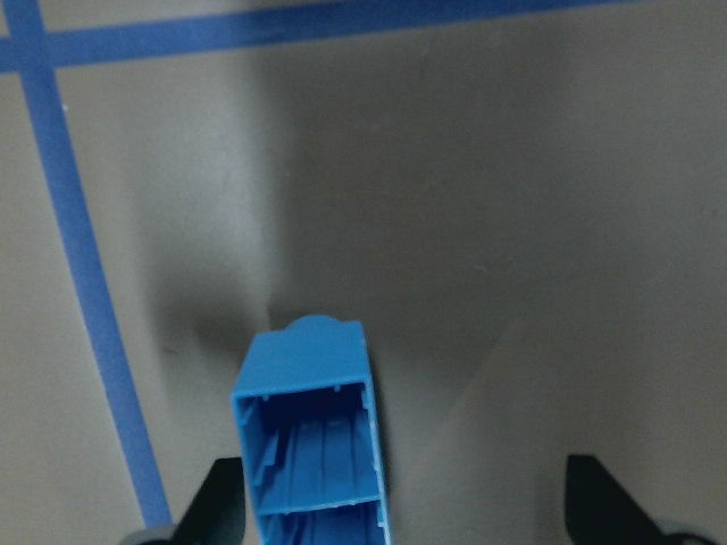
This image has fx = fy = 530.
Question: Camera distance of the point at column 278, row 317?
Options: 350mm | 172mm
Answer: 172mm

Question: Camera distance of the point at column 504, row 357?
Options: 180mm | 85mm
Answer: 180mm

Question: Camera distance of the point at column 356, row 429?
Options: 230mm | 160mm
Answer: 160mm

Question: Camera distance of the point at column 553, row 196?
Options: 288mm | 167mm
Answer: 167mm

